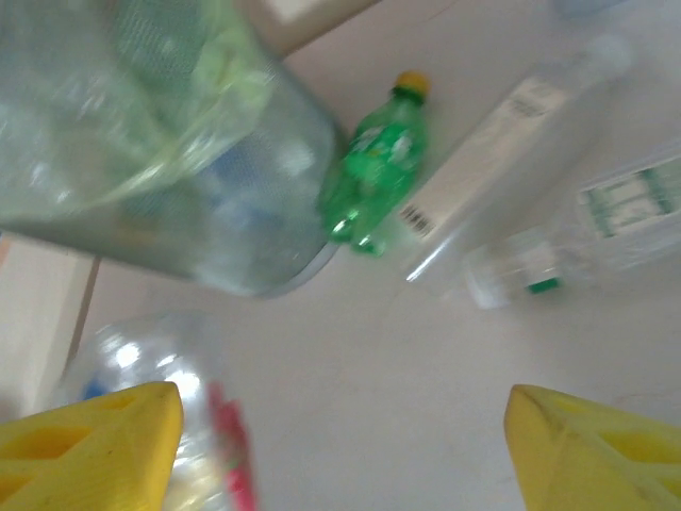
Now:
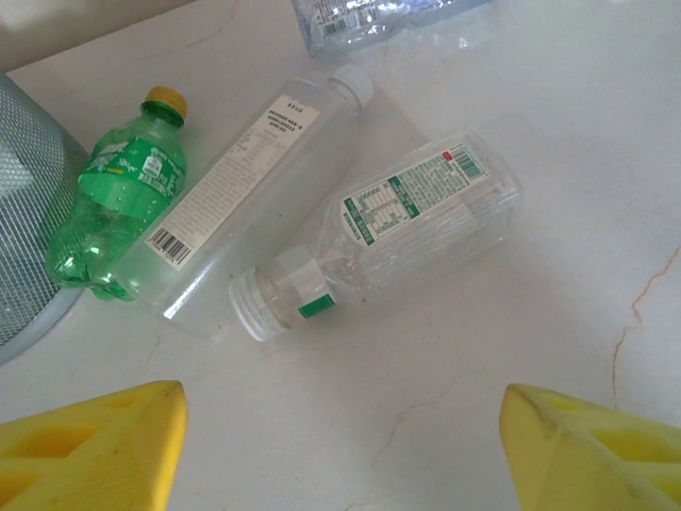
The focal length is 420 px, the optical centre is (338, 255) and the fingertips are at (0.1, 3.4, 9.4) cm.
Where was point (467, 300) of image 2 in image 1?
out of view
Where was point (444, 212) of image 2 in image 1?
out of view
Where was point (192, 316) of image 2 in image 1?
[429, 279]
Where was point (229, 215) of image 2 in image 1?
[469, 197]
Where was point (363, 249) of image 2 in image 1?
[601, 241]
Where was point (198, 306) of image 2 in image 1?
[435, 271]
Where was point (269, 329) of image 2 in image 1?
[494, 299]
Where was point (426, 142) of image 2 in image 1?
out of view
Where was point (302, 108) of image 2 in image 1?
[548, 92]
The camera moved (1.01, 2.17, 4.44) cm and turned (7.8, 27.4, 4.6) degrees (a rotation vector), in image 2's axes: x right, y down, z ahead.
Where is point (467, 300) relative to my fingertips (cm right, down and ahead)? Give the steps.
Same point in image 1: out of view, so can't triangulate
Depth by eye ≈ 24.4 cm
Right of the camera = (x − centre x) × depth ÷ focal length = (467 − 338) × 24.4 ÷ 420 = 7.5 cm
Down from the camera = (y − centre y) × depth ÷ focal length = (300 − 255) × 24.4 ÷ 420 = 2.6 cm
Offset = (right, down, depth) − fingertips = (7.5, 2.6, 24.4) − (0.1, 3.4, 9.4) = (7.4, -0.8, 15.0) cm
Would the fingertips close on that exact spot? no
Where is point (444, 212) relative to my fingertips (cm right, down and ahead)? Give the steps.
Same point in image 1: out of view, so can't triangulate
Depth by eye ≈ 20.8 cm
Right of the camera = (x − centre x) × depth ÷ focal length = (444 − 338) × 20.8 ÷ 420 = 5.2 cm
Down from the camera = (y − centre y) × depth ÷ focal length = (212 − 255) × 20.8 ÷ 420 = -2.1 cm
Offset = (right, down, depth) − fingertips = (5.2, -2.1, 20.8) − (0.1, 3.4, 9.4) = (5.1, -5.5, 11.4) cm
Would the fingertips close on that exact spot? no
